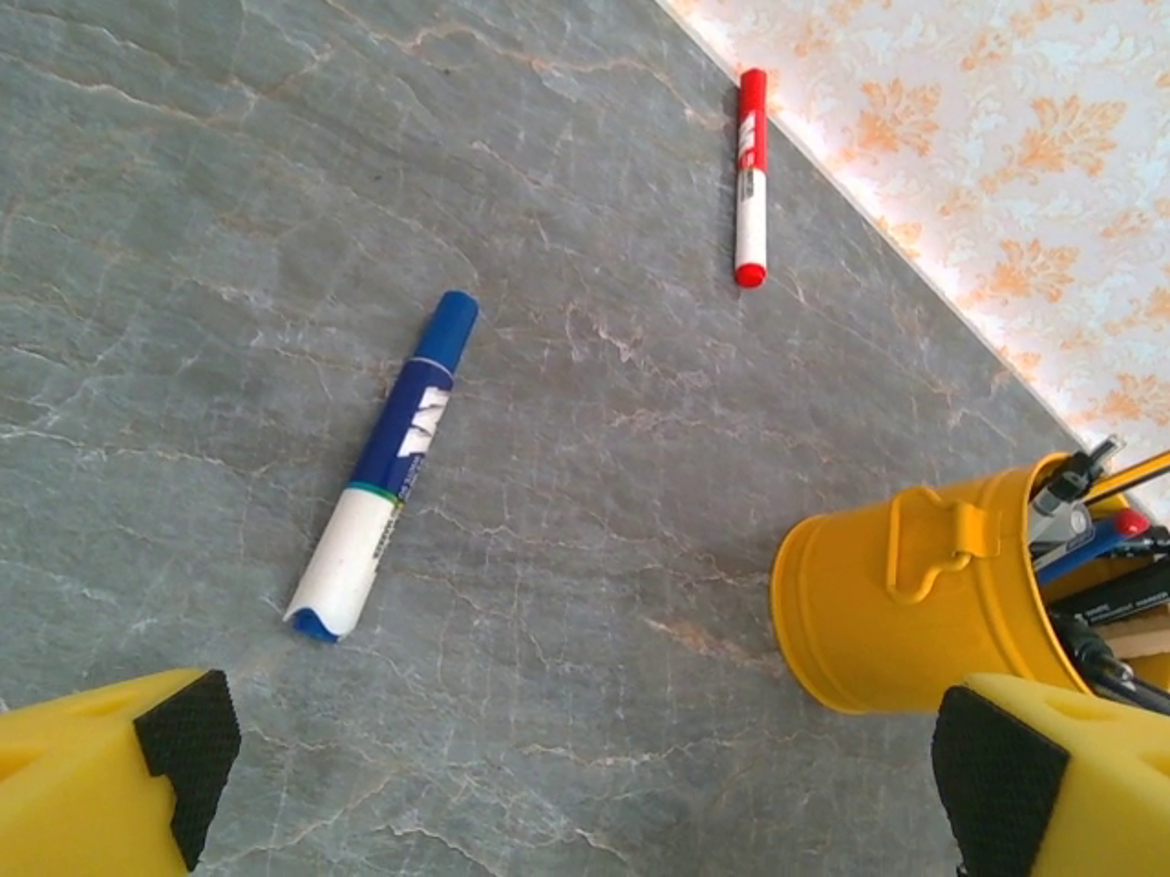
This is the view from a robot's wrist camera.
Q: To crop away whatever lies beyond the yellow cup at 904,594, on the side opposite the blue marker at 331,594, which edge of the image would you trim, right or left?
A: right
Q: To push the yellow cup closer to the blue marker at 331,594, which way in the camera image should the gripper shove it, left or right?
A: left
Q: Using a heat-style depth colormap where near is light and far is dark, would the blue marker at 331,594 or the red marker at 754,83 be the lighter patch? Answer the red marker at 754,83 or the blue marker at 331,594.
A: the blue marker
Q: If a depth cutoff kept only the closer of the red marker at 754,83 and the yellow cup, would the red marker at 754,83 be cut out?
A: yes
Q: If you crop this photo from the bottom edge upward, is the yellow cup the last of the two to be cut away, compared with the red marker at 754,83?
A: no
